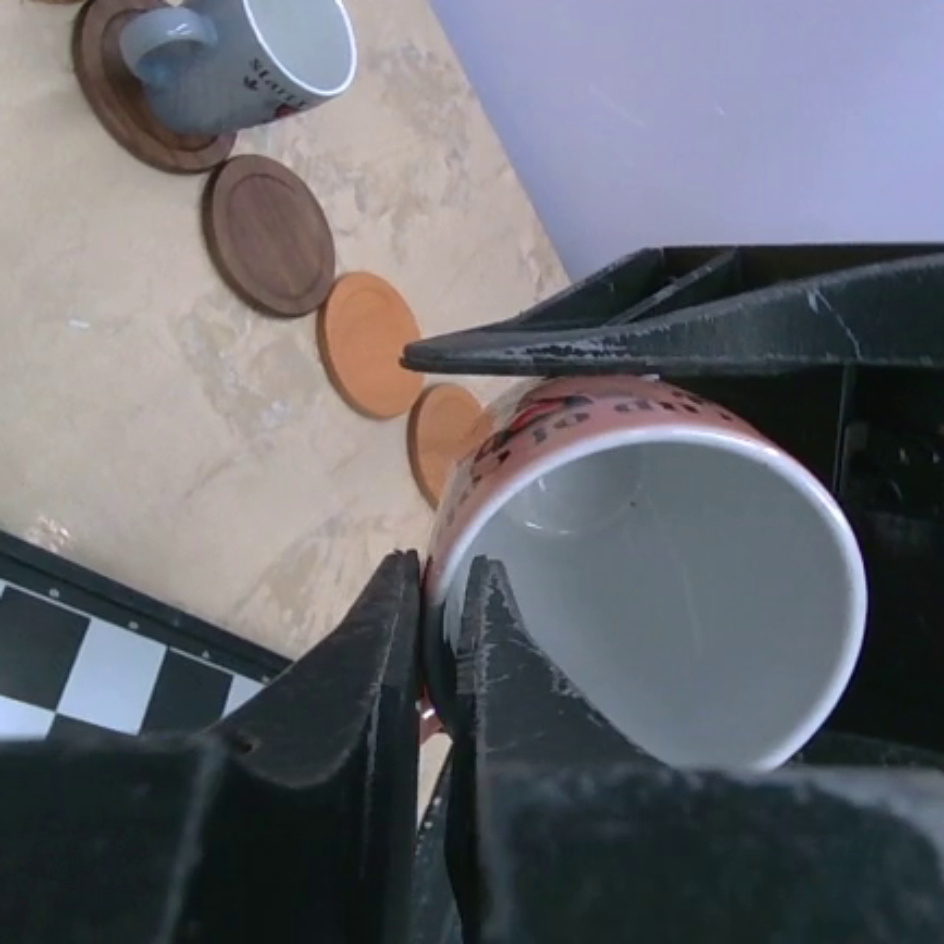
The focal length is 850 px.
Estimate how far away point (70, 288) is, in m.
0.360
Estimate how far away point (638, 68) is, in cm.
65.6
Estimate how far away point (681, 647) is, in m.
0.160
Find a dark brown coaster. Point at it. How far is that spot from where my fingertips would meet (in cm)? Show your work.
Where the fingertips would meet: pixel (447, 569), depth ≈ 14.8 cm
Dark brown coaster: pixel (270, 242), depth ≈ 45.5 cm
Forward = object depth - fingertip depth = 45.5 - 14.8 = 30.7 cm
Right of the fingertips ≈ -11.2 cm
Down from the fingertips ≈ -12.4 cm
Distance = √(forward² + right² + down²) = √(30.7² + (-11.2)² + (-12.4)²) = 35.0 cm
